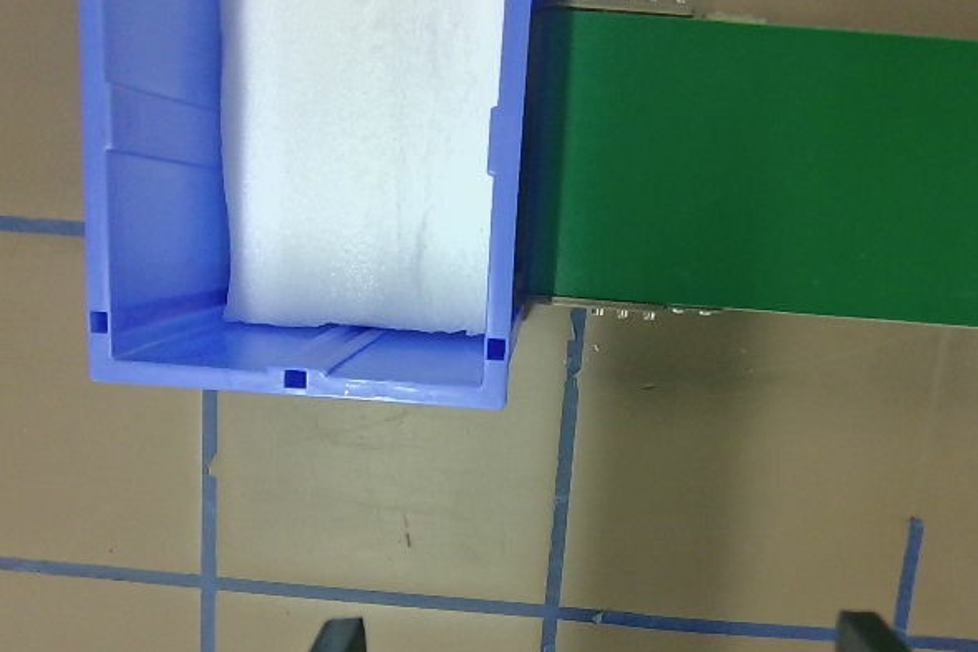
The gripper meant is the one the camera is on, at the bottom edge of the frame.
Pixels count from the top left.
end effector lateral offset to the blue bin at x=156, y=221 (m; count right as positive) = -0.210
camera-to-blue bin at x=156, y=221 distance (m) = 0.397
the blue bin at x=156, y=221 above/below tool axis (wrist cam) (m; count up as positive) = 0.100
